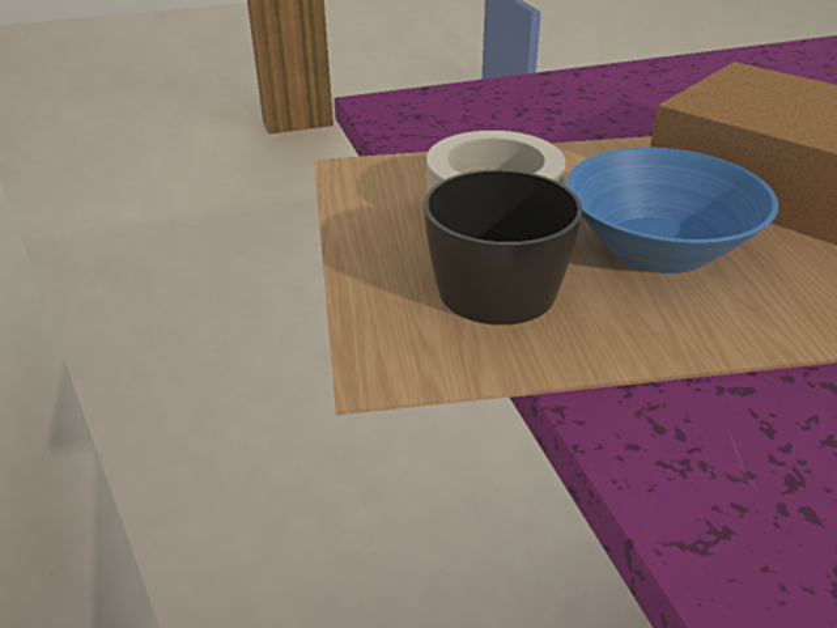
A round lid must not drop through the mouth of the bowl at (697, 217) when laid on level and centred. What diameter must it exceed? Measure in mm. 139 mm
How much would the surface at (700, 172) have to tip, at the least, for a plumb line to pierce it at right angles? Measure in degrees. 56°
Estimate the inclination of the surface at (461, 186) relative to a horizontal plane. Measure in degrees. 86°
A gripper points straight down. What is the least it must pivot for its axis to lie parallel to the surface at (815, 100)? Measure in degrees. 90°
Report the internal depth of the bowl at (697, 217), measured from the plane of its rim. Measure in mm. 43 mm
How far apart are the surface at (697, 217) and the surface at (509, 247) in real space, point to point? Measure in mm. 215 mm
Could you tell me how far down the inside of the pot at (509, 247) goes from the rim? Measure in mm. 61 mm
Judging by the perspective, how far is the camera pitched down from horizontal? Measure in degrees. 36°
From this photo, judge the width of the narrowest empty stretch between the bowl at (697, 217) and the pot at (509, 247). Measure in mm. 15 mm
